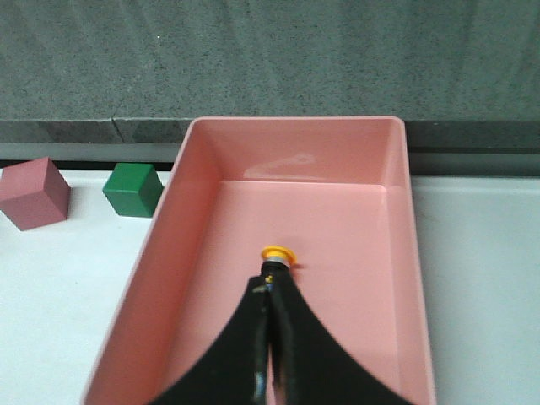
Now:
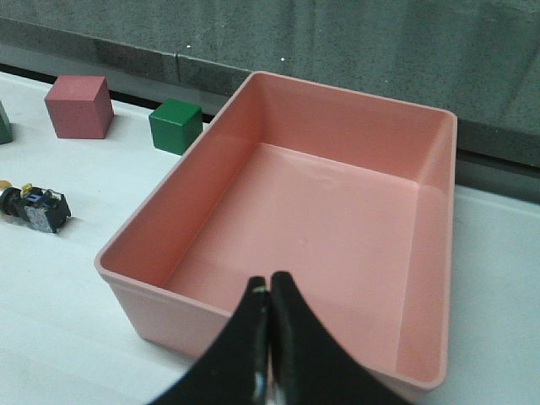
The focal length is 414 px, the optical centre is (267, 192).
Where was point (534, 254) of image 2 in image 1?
[508, 234]
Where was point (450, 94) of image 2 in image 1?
[394, 91]
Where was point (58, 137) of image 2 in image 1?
[20, 230]
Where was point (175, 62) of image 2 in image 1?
[113, 125]
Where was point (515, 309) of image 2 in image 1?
[500, 300]
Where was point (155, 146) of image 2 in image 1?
[119, 214]
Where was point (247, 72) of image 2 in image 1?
[188, 121]
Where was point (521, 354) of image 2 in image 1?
[512, 349]
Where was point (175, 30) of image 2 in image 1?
[105, 88]
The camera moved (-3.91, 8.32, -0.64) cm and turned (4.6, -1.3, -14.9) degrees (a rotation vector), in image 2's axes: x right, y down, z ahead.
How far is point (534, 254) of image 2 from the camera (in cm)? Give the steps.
In image 1: (508, 234)
Lens distortion: small
Without the rotation = (508, 234) rotated by (-4.6, 1.3, 14.9) degrees = (501, 332)
Parallax in y = 332 - 254 = 78 px
Pixels from centre = 332 - 192 = 140 px
Depth = (focal length * move down - pixels from centre * move ahead) / parallax = (414 * 8.32 - 140 * (-0.64)) / 78 = (3444.48 - (-89.6)) / 78 = 3534.08 / 78 = 45.3 cm
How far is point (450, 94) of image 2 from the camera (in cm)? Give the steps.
In image 1: (394, 91)
Lens distortion: small
Without the rotation = (394, 91) rotated by (-4.6, 1.3, 14.9) degrees = (420, 161)
Parallax in y = 161 - 94 = 67 px
Pixels from centre = 161 - 192 = -31 px
Depth = (focal length * move down - pixels from centre * move ahead) / parallax = (414 * 8.32 - (-31) * (-0.64)) / 67 = (3444.48 - 19.84) / 67 = 3424.64 / 67 = 51.1 cm
